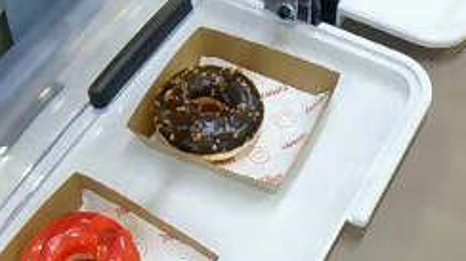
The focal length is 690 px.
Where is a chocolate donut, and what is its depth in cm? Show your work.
Location: (207, 109)
Opposite edges: (156, 101), (259, 122)
Apparent size = √((259 - 156)² + (122 - 101)²) = 105 px
True size ≈ 8.8 cm
Distance = focal length · true size / apparent size = 690 · 8.8 / 105 = 57.8 cm
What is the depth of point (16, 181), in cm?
35.7
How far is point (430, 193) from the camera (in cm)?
58.0
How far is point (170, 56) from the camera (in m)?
0.63
